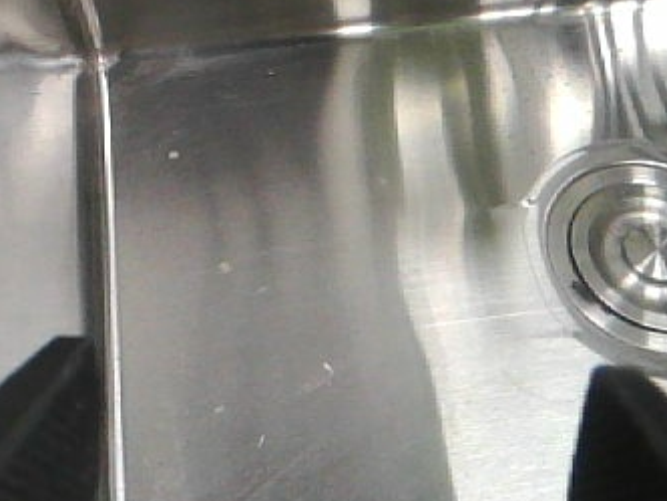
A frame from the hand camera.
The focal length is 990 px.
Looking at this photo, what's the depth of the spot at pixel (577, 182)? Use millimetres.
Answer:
532 millimetres
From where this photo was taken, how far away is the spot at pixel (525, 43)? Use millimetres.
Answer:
566 millimetres
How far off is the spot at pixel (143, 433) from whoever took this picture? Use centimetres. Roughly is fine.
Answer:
45 centimetres
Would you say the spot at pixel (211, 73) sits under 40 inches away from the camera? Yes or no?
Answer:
yes
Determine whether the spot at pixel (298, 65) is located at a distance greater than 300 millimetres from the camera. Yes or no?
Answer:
yes
